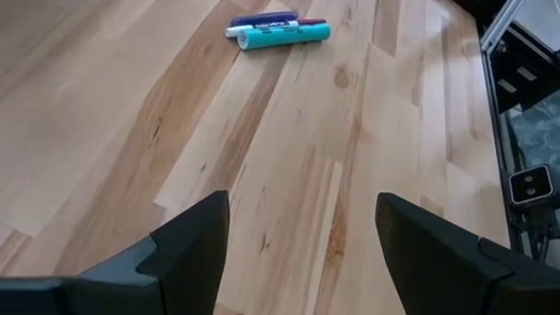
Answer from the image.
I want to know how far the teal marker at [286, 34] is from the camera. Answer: It's about 350 mm away.
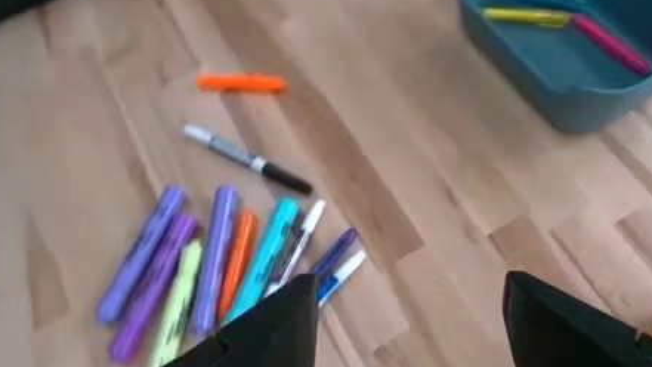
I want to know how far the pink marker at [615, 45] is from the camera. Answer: It's about 420 mm away.
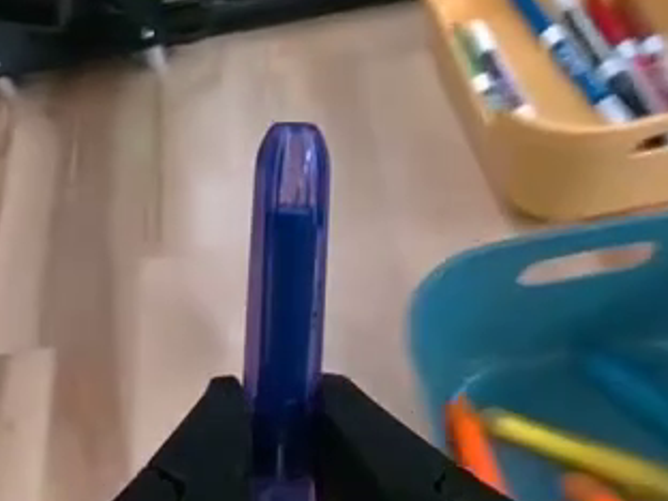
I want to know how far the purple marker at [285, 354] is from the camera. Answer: It's about 95 mm away.
